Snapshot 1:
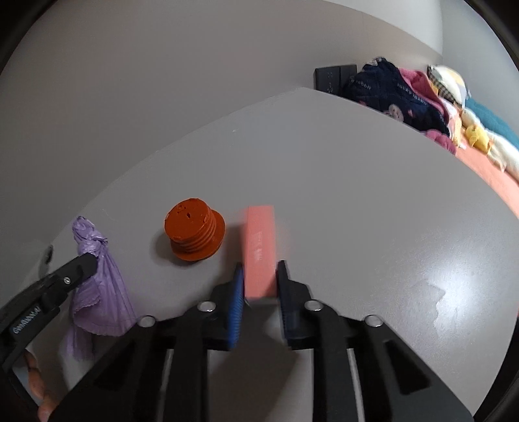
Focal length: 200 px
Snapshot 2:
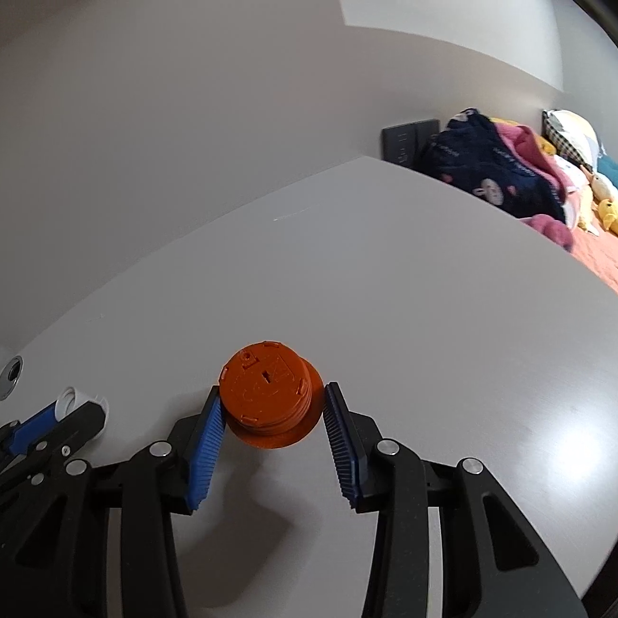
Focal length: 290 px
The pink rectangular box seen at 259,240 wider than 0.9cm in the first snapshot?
yes
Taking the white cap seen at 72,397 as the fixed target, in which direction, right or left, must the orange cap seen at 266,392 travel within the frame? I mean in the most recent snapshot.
left
